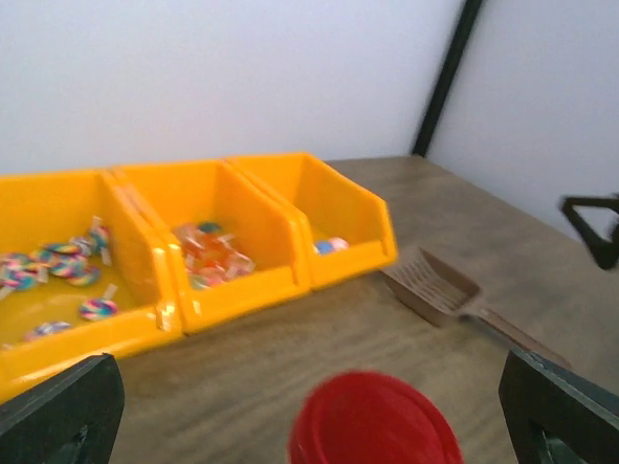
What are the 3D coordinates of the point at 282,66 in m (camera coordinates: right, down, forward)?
(-0.042, -0.252, 0.622)

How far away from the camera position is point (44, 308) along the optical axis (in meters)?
0.317

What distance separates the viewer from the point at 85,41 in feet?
1.491

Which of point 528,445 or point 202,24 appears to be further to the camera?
point 202,24

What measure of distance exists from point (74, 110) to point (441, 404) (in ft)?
1.653

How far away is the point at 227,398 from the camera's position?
288mm

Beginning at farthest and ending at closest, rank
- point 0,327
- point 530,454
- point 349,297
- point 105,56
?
point 105,56, point 349,297, point 0,327, point 530,454

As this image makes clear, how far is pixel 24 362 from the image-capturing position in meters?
0.236

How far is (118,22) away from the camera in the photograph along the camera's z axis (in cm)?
46.4

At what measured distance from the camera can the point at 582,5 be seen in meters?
0.649

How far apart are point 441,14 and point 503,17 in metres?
0.112

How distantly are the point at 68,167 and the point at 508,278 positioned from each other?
1.880 ft

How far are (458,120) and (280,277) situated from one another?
0.665 meters

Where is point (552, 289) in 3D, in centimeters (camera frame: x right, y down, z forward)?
(30.4, 7.2, 51.0)

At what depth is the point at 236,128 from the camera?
2.073 ft

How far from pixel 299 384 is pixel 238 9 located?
1.558 feet

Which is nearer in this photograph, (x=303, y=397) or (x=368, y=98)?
(x=303, y=397)

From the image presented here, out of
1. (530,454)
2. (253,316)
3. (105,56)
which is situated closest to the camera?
(530,454)

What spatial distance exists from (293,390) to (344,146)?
22.51 inches

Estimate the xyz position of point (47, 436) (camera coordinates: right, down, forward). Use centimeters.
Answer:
(-4.5, 3.5, 7.0)

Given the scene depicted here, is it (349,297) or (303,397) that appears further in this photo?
(349,297)

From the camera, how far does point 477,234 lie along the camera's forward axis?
23.81 inches

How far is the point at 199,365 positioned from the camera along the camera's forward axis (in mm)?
308
